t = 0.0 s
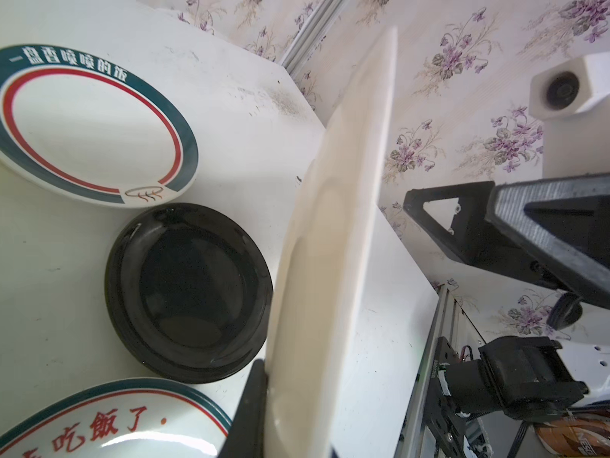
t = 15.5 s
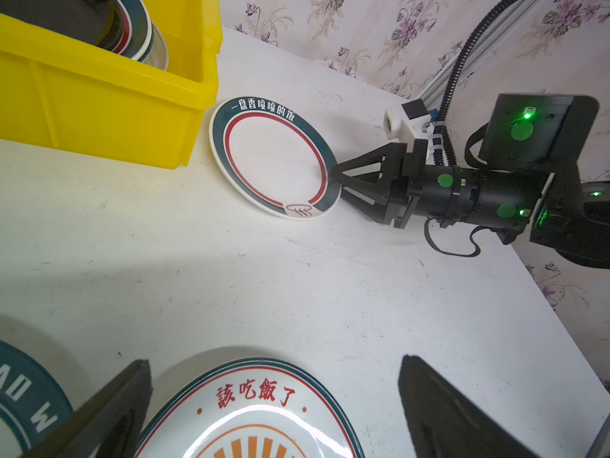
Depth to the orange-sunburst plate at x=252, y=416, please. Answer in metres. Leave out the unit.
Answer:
0.189
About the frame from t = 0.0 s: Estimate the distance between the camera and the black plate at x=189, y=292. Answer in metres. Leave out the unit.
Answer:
0.216
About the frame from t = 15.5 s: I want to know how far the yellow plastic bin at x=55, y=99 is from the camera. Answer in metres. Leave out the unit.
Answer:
0.153
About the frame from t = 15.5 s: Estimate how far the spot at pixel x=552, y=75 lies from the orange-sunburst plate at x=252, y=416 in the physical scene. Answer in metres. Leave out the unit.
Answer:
0.852
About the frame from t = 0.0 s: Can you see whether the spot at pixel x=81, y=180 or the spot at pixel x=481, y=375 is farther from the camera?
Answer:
spot at pixel x=481, y=375
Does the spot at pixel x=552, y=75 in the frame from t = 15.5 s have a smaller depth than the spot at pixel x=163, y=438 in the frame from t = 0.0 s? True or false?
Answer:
False.
